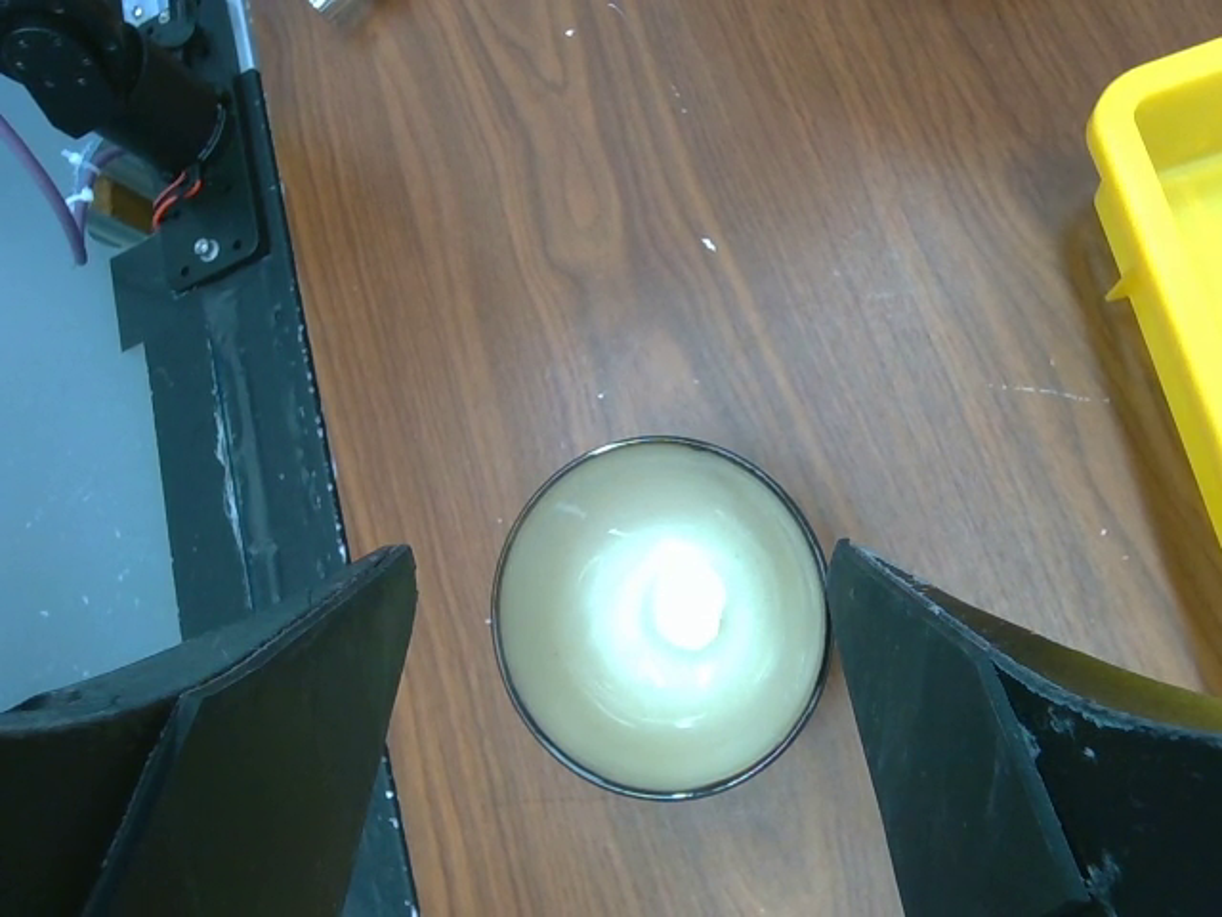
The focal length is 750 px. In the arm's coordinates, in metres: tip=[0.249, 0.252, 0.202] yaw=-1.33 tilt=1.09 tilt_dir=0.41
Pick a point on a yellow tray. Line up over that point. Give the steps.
Yellow tray: pixel (1156, 125)
Where the gripper would land: (737, 586)
Offset right in the picture ~ 0.156 m
Offset up in the picture ~ 0.162 m
Picture right, in the arm's axes = (cos(yaw), sin(yaw)) = (cos(-1.33), sin(-1.33)) = (0.238, -0.971)
Picture up, in the arm's axes = (-sin(yaw), cos(yaw)) = (0.971, 0.238)
Move = offset right * picture right + offset up * picture up = 0.156 * (0.238, -0.971) + 0.162 * (0.971, 0.238) = (0.194, -0.113) m
Goal = tip + move = (0.249, 0.252) + (0.194, -0.113) = (0.443, 0.139) m
Length of the move = sqrt(0.194**2 + (-0.113)**2) = 0.225 m
Lined up before the move (within 0.02 m)? 0.225 >= 0.02, so no
